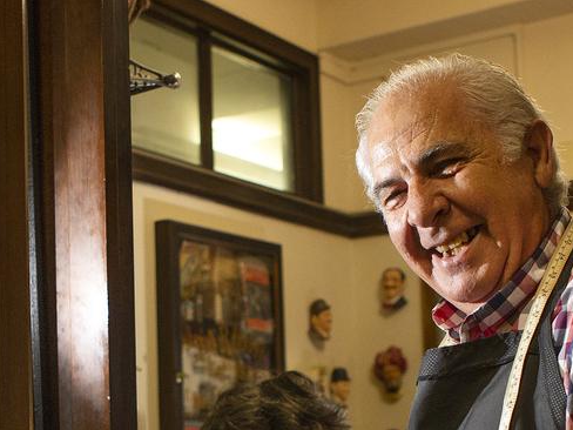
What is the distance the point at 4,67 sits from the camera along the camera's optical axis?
1.82 meters

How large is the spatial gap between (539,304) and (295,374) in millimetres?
1368

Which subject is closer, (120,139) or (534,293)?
(534,293)

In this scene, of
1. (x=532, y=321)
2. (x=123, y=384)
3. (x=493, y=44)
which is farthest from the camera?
(x=493, y=44)

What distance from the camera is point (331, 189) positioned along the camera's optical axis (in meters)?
6.80

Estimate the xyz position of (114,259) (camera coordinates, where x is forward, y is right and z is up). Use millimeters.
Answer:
(1770, -266, -68)

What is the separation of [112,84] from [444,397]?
0.72m

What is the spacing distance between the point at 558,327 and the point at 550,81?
5.20m

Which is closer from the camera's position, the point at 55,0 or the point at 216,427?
the point at 55,0

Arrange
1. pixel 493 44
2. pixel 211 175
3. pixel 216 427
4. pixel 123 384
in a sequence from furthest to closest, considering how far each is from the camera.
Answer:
pixel 493 44 > pixel 211 175 > pixel 216 427 > pixel 123 384

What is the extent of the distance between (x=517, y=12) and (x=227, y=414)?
4.23 metres

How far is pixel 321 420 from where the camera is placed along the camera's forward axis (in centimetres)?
247

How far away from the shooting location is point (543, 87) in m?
6.38

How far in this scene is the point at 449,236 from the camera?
59.8 inches

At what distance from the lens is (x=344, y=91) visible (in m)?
6.92

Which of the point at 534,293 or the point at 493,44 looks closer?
the point at 534,293

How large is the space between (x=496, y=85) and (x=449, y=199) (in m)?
0.17

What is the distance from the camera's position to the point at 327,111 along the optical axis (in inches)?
265

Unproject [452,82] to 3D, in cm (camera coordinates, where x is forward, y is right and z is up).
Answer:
(154, 22, 17)

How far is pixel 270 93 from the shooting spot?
6.45m

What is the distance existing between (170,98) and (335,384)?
188cm

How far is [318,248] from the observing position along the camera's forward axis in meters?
6.55

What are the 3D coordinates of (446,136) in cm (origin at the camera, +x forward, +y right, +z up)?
(152, 21, 10)
